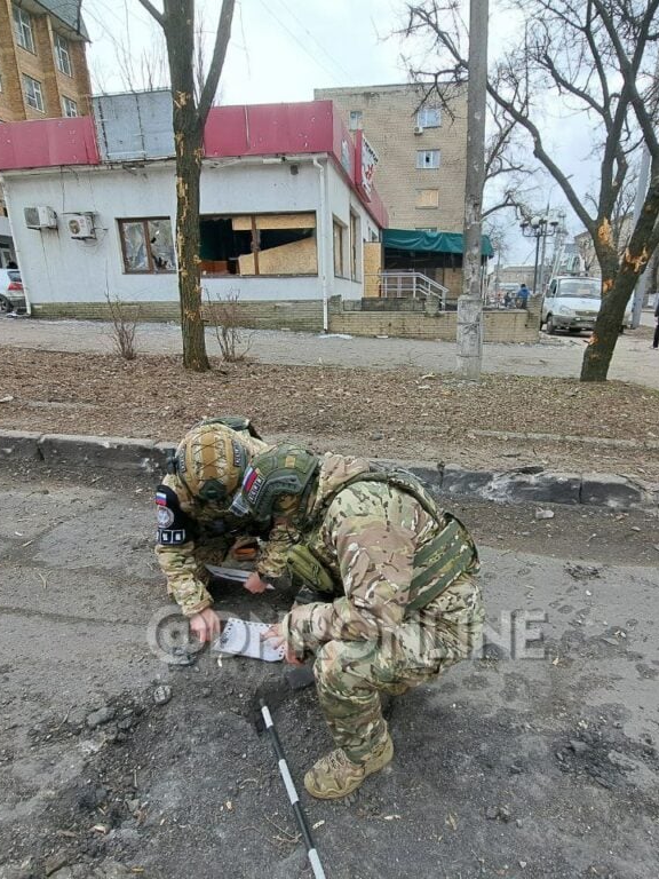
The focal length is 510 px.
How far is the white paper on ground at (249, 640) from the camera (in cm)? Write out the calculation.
Edges: (213, 644), (285, 656)
Physical size ≈ 30.1 cm
Size in pixels = √((285 − 213)² + (656 − 644)²) = 73 px
Distance = focal length × physical size ÷ size in pixels = 510 × 30.1 ÷ 73 = 210.3 cm
